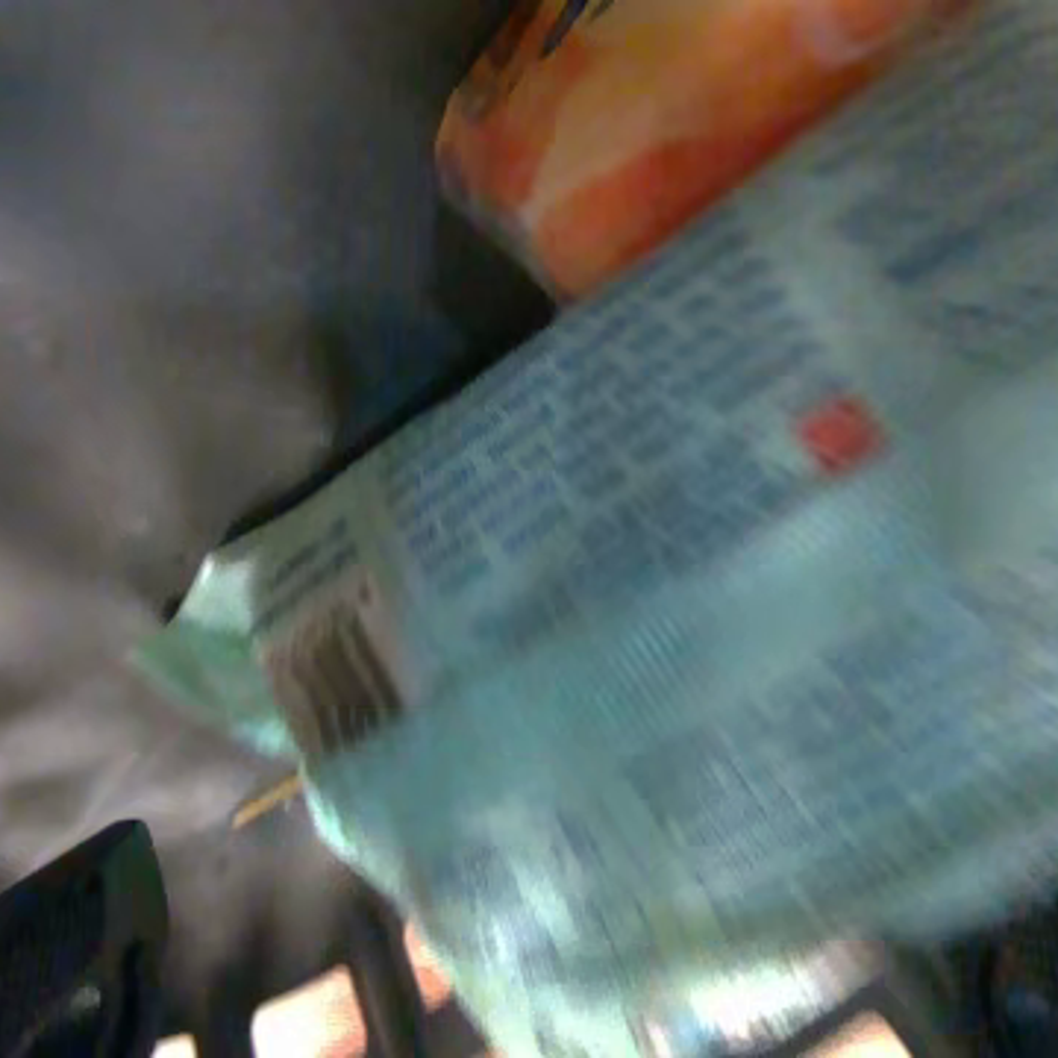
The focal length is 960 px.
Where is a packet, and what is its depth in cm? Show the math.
Location: (897, 568)
Opposite edges: (654, 261), (1040, 893)
Size in the image = √((1040 - 654)² + (893 - 261)²) = 741 px
Real size ≈ 5.7 cm
Depth = focal length × real size / size in the image = 960 × 5.7 / 741 = 7.4 cm
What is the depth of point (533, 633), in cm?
8.1
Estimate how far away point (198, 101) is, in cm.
7.9
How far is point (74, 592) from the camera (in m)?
0.106
